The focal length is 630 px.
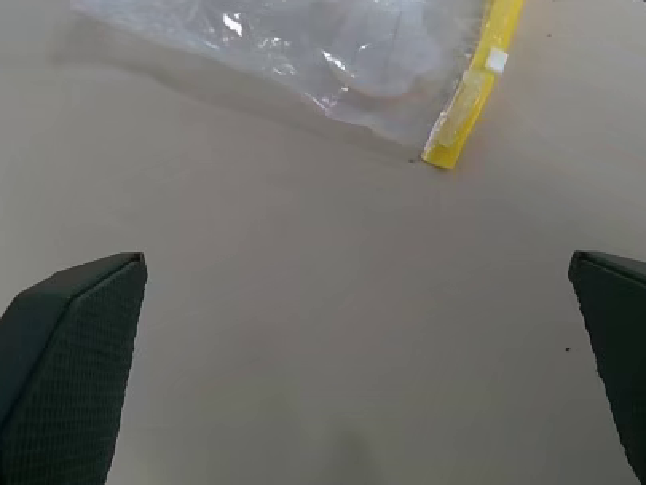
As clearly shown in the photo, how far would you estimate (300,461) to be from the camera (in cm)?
13.2

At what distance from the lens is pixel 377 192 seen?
18.5 cm

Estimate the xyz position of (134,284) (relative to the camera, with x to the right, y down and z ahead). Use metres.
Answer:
(-0.029, 0.007, 0.096)

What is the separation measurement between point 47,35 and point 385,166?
12.5 centimetres

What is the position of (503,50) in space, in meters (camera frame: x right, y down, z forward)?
(0.063, -0.067, 0.221)

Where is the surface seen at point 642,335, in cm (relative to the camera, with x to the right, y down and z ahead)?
(4.2, 1.2, 8.4)

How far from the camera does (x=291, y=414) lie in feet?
0.45

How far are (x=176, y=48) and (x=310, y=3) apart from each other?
5.0 centimetres

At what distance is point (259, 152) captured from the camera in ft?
0.62

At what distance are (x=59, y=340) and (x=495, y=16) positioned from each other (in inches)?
8.19

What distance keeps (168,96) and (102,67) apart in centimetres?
2.6

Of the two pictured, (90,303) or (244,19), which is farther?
(244,19)

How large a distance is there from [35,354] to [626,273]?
76 mm

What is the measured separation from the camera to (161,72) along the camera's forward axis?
204 mm

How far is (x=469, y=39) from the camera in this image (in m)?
0.22

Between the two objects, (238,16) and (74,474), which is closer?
(74,474)

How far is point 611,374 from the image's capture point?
9.2cm

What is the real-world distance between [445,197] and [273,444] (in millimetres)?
91

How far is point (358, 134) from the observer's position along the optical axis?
0.639ft

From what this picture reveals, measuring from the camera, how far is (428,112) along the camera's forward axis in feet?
0.67

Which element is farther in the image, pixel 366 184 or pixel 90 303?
pixel 366 184
